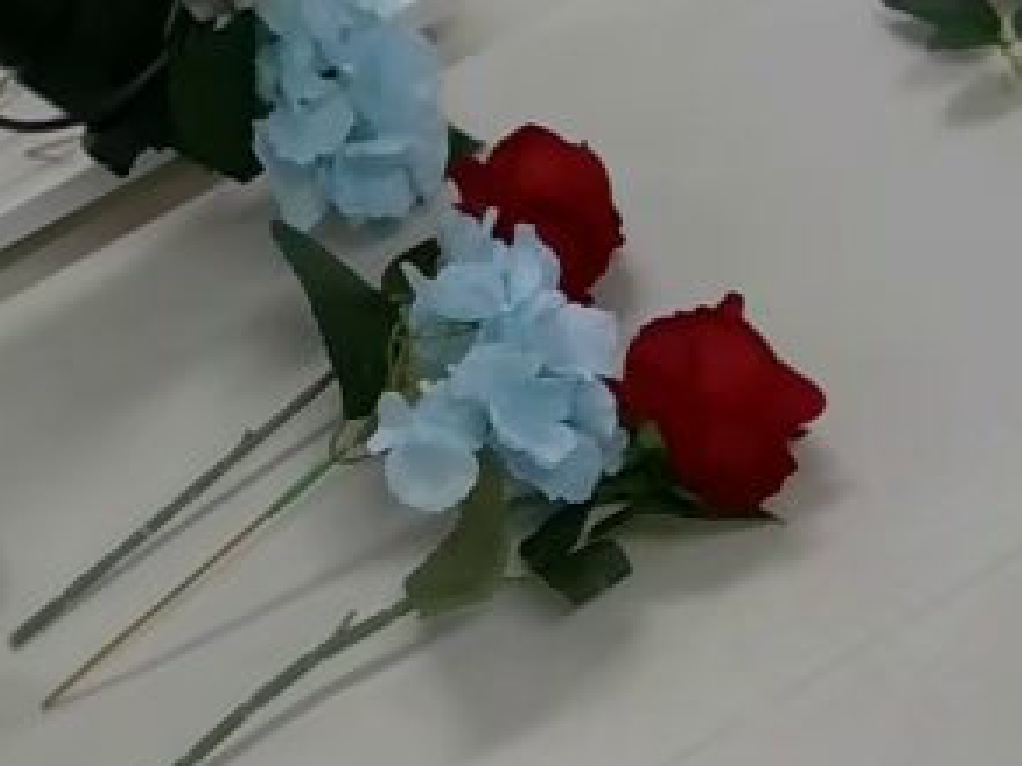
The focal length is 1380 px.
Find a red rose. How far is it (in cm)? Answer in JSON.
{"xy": [729, 417], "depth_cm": 51.0}
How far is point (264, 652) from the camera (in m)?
0.566
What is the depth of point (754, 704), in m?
0.485
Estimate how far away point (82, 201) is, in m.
0.775
